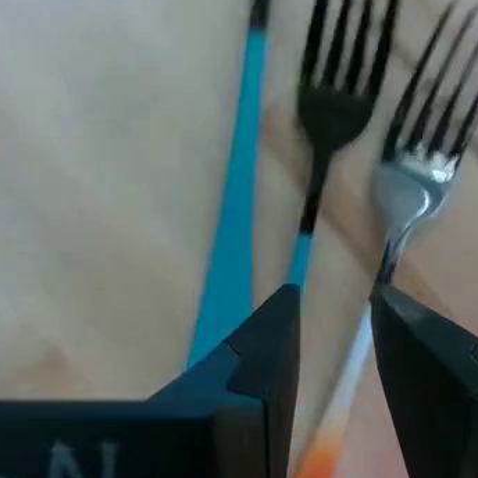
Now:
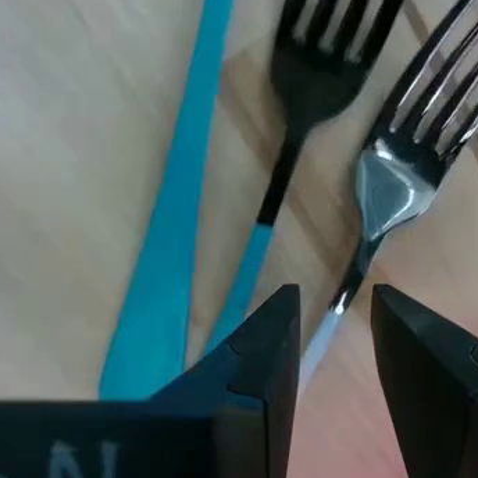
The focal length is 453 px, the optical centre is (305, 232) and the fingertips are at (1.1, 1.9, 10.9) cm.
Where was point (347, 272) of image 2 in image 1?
[379, 270]
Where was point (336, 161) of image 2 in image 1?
[360, 178]
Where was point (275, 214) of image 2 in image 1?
[313, 226]
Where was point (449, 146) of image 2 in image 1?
[451, 153]
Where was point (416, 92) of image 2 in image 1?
[415, 112]
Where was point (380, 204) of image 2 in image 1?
[399, 208]
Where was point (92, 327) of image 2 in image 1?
[174, 342]
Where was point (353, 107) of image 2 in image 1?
[366, 133]
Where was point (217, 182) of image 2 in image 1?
[265, 205]
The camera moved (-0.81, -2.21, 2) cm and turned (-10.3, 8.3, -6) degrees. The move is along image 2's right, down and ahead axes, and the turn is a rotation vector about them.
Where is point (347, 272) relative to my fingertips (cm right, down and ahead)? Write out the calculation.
Match in image 1: (379, 270)
Lens distortion: small
Without the rotation = (379, 270) rotated by (10.3, -8.3, 6) degrees = (313, 192)
Disparity in y = 192 − 272 = -80 px
Pixels from centre = 192 − 232 = -40 px
Depth = (focal length × move down − pixels from centre × move ahead) / disparity = (453 × (-2.21) − (-40) × 2) / (-80) = (-1001.13 − (-80)) / (-80) = -921.13 / (-80) = 11.5 cm
Right of the camera = (x − centre x) × depth / focal length = (347 − 305) × 11.5 / 453 = 1.1 cm
Down from the camera = (y − centre y) × depth / focal length = (272 − 232) × 11.5 / 453 = 1.0 cm
Offset = (right, down, depth) − fingertips = (1.1, 1.0, 11.5) − (1.1, 1.9, 10.9) = (0.0, -0.9, 0.6) cm
Between the fingers? maybe
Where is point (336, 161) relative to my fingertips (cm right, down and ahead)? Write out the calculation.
Match in image 1: (360, 178)
Lens distortion: small
Without the rotation = (360, 178) rotated by (10.3, -8.3, 6) degrees = (305, 96)
Disparity in y = 96 − 161 = -65 px
Pixels from centre = 96 − 232 = -136 px
Depth = (focal length × move down − pixels from centre × move ahead) / disparity = (453 × (-2.21) − (-136) × 2) / (-65) = (-1001.13 − (-272)) / (-65) = -729.13 / (-65) = 11.2 cm
Right of the camera = (x − centre x) × depth / focal length = (336 − 305) × 11.2 / 453 = 0.8 cm
Down from the camera = (y − centre y) × depth / focal length = (161 − 232) × 11.2 / 453 = -1.8 cm
Offset = (right, down, depth) − fingertips = (0.8, -1.8, 11.2) − (1.1, 1.9, 10.9) = (-0.3, -3.7, 0.3) cm
Between the fingers? no
